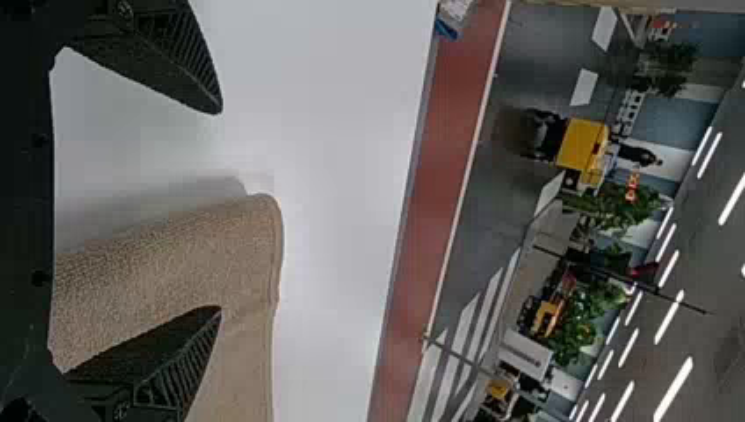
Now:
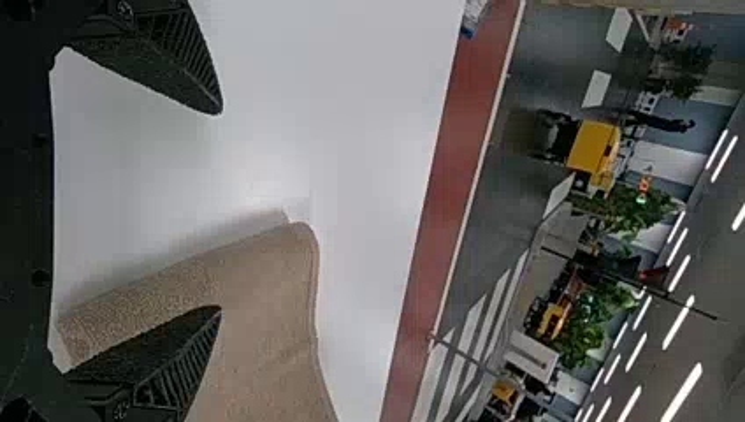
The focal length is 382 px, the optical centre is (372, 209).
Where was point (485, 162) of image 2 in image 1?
[475, 161]
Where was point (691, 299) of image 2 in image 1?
[680, 294]
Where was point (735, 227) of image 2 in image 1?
[721, 222]
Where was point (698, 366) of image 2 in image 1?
[689, 359]
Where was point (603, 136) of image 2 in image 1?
[591, 134]
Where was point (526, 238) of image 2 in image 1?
[518, 236]
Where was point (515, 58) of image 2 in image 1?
[502, 57]
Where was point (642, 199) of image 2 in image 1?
[630, 196]
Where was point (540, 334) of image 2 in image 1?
[533, 332]
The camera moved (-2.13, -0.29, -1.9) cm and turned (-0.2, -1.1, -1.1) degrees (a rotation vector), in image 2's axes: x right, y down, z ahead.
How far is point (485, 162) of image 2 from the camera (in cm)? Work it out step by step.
Same point in image 1: (475, 161)
Lens distortion: small
Corrected for the turn = (475, 161) rotated by (0.2, 1.1, 1.1) degrees = (484, 161)
Shift in x = 484 - 485 = -1 px, too small to triangulate
Estimated depth: about 323.0 cm
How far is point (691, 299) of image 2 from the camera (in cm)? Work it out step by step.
Same point in image 1: (680, 294)
Lens distortion: small
Corrected for the turn = (680, 294) rotated by (0.2, 1.1, 1.1) degrees = (690, 300)
Shift in x = 690 - 691 = -1 px, too small to triangulate
Estimated depth: about 722.7 cm
